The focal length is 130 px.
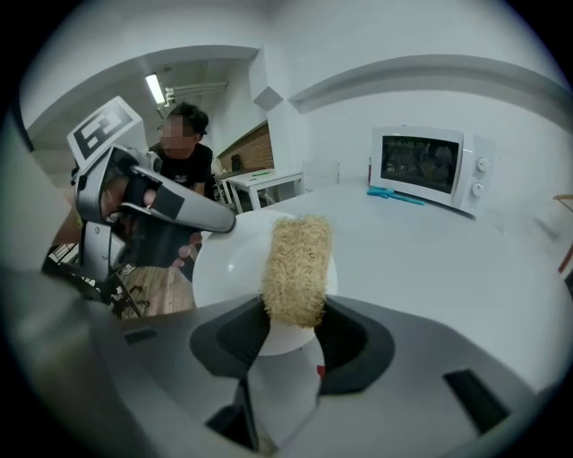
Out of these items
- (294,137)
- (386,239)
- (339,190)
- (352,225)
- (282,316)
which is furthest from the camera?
(294,137)

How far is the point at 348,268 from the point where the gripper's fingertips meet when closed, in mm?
125

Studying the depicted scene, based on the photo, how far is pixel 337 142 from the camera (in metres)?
1.014

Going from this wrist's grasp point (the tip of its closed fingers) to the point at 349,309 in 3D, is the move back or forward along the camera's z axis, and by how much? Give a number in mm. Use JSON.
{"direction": "back", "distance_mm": 36}

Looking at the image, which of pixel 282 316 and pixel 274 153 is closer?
pixel 282 316

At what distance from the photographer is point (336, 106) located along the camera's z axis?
860 millimetres

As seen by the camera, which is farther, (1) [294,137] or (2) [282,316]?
(1) [294,137]

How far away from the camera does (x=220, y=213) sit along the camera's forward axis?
0.378 ft

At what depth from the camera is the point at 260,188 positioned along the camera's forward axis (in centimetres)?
100.0

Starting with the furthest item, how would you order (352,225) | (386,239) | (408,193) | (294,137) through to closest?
(294,137) > (408,193) > (352,225) > (386,239)

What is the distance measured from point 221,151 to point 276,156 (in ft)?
10.297

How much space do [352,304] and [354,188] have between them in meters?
0.572

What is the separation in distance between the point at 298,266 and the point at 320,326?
0.176ft

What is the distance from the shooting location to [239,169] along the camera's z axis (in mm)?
3021

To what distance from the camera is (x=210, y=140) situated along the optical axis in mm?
4038

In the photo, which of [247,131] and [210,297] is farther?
[247,131]

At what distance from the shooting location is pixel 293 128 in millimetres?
1192

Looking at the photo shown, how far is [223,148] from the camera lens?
3.290 metres

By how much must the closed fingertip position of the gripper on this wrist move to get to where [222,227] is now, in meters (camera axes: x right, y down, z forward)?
(-0.057, -0.053, 0.012)

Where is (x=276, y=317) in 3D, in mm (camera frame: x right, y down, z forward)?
(-11, 69, 92)

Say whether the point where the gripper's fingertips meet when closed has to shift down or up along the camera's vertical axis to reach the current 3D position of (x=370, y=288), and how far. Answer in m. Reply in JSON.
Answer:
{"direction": "down", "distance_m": 0.026}

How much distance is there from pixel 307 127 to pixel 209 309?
1.570 meters

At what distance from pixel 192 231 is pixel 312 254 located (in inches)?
4.72

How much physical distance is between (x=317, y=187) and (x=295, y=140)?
65.0 centimetres

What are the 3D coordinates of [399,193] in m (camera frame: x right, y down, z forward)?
(0.413, -0.129, 0.423)

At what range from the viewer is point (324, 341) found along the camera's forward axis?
85 mm

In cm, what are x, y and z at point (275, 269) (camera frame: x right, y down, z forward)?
(-1.2, 3.3, 10.1)
